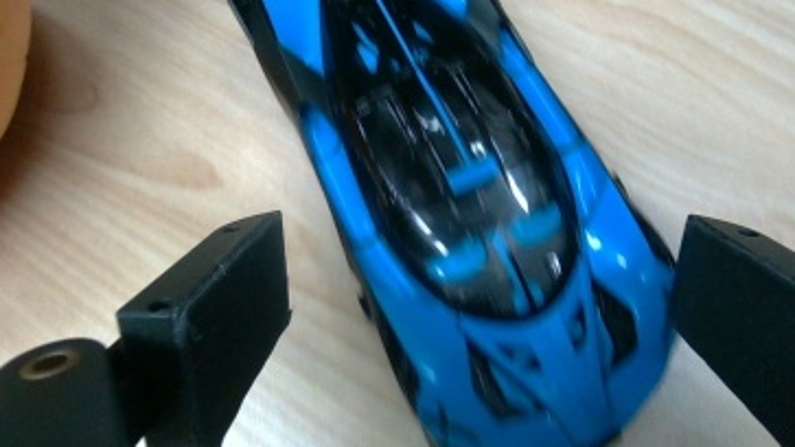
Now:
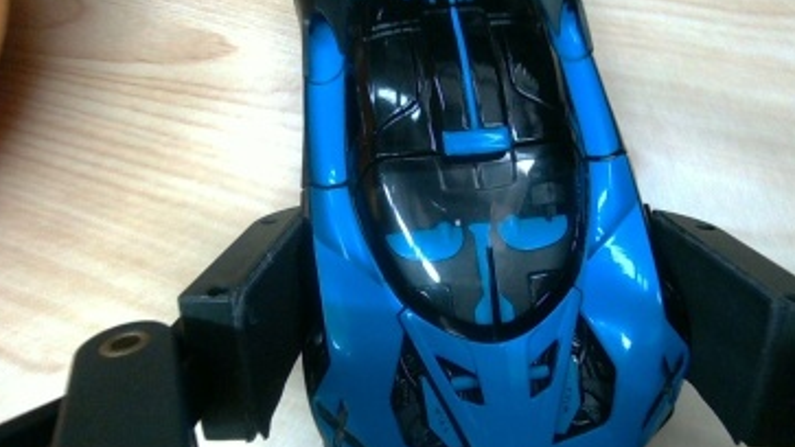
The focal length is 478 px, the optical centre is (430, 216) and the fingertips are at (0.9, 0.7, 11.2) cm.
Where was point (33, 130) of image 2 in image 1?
[15, 215]
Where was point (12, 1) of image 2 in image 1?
[26, 75]
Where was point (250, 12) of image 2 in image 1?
[244, 146]
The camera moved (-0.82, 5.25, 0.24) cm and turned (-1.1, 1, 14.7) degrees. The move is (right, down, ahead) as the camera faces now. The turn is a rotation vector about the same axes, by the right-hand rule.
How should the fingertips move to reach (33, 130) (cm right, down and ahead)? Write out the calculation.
In image 1: (15, 215)
Lens distortion: small
Without the rotation = (15, 215) rotated by (1.1, -1, -14.7) degrees = (13, 314)
Shift in y = 314 - 130 = 184 px
Pixels from centre = 314 - 216 = 98 px
Depth = (focal length × move down - pixels from centre × move ahead) / shift = (478 × 5.25 - 98 × 0.24) / 184 = (2509.5 - 23.52) / 184 = 2485.98 / 184 = 13.5 cm
Right of the camera = (x - centre x) × depth / focal length = (33 - 430) × 13.5 / 478 = -11.2 cm
Down from the camera = (y - centre y) × depth / focal length = (130 - 216) × 13.5 / 478 = -2.4 cm
From the fingertips = (right, down, depth) - fingertips = (-11.2, -2.4, 13.5) - (0.9, 0.7, 11.2) = (-12.1, -3.1, 2.3) cm
Between the fingers? no
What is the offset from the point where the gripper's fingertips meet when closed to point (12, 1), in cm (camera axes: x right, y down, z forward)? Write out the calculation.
In image 1: (26, 75)
Lens distortion: small
Without the rotation = (26, 75) rotated by (1.1, -1, -14.7) degrees = (-14, 173)
Shift in y = 173 - 1 = 172 px
Pixels from centre = 173 - 216 = -43 px
Depth = (focal length × move down - pixels from centre × move ahead) / shift = (478 × 5.25 - (-43) × 0.24) / 172 = (2509.5 - (-10.32)) / 172 = 2519.82 / 172 = 14.7 cm
Right of the camera ≈ -13.0 cm
Down from the camera ≈ -6.7 cm
From the fingertips = (right, down, depth) - fingertips = (-13.0, -6.7, 14.7) - (0.9, 0.7, 11.2) = (-13.9, -7.4, 3.5) cm
Between the fingers? no
